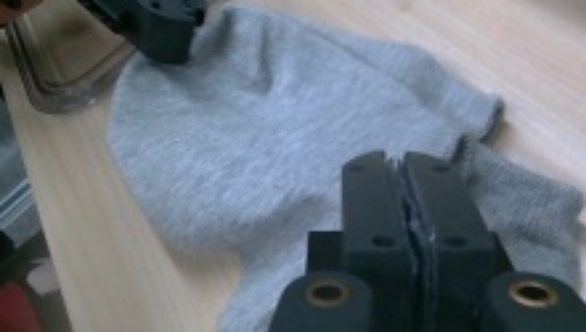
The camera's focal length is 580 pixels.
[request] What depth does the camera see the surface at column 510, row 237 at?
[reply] In this image, the depth of the surface at column 510, row 237 is roughly 4.5 in.
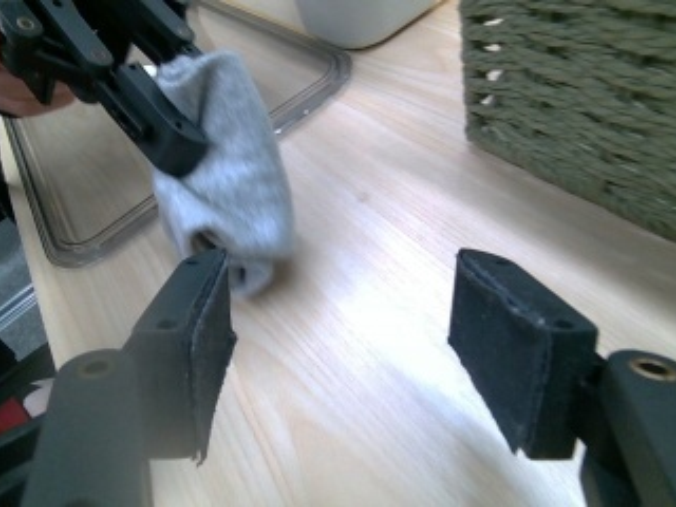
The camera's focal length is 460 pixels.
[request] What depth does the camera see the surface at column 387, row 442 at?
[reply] In this image, the depth of the surface at column 387, row 442 is roughly 5.4 in.
